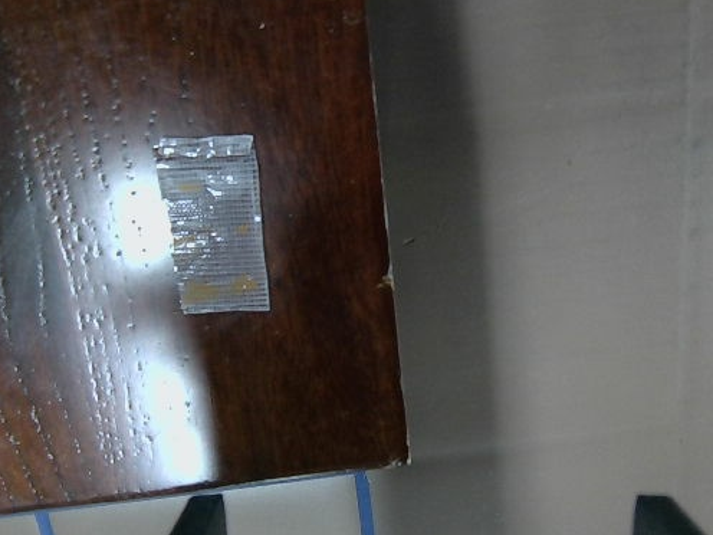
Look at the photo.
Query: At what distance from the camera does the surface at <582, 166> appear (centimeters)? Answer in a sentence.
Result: The scene depth at the surface at <582, 166> is 43.0 cm.
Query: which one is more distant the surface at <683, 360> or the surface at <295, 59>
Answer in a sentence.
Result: Between the surface at <683, 360> and the surface at <295, 59>, the more distant from the lens is the surface at <683, 360>.
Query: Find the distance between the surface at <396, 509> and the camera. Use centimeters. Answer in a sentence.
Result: From where the picture was taken, the surface at <396, 509> is about 48.6 cm away.
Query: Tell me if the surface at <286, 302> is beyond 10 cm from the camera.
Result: Yes.
